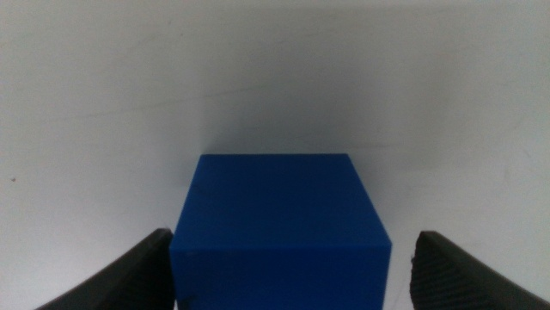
[request] How far apart are the jaw tips and the blue cube at pixel [279, 228]? (in cm)
[reply] 2.1 cm
